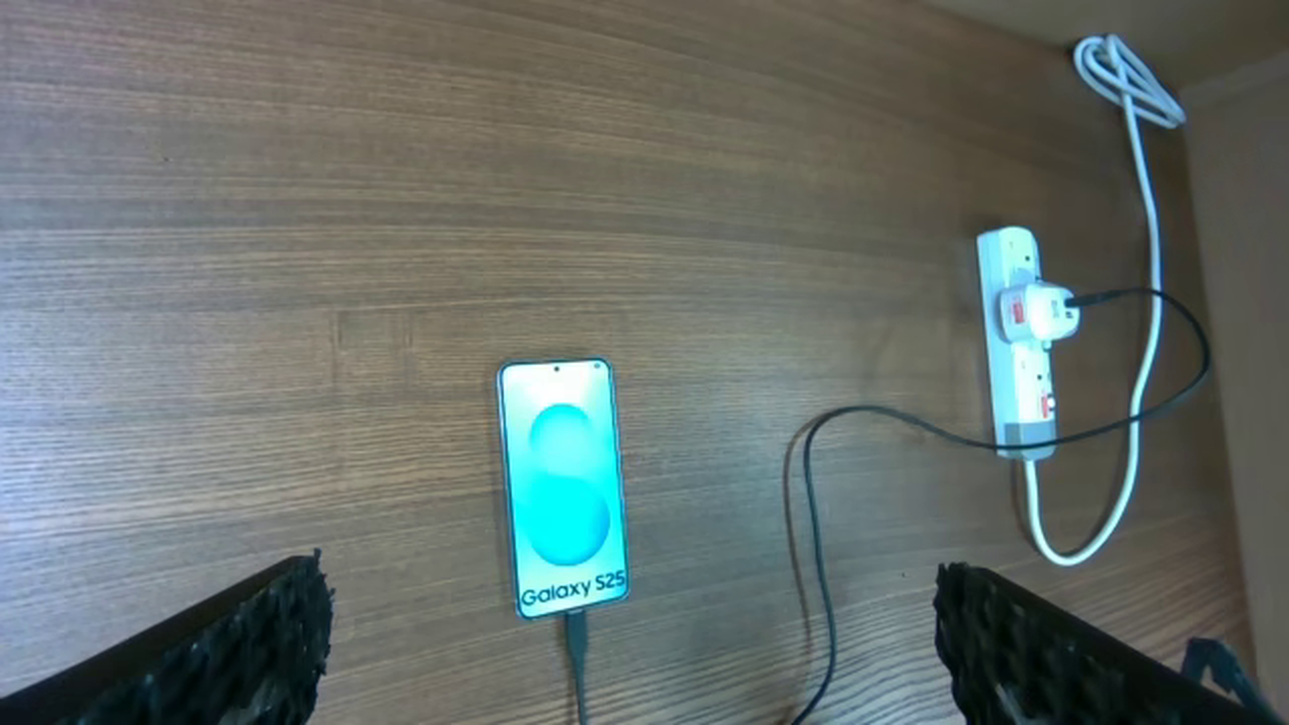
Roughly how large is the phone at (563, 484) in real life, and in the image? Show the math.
Actual span ≈ 14.4 cm
Edge pixels: (553, 361), (575, 608)
Span in the image = sqrt((575 - 553)^2 + (608 - 361)^2) = 248 px
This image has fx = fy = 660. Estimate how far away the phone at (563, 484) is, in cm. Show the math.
Distance from the camera = focal length * actual span / span in the image = 660 * 14.4 / 248 = 38.3 cm
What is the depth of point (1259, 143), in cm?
74.0
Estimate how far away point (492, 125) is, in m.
0.394
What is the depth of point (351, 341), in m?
0.346
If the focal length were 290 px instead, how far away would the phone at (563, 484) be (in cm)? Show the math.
Distance from the camera = focal length * actual span / span in the image = 290 * 14.4 / 248 = 16.8 cm
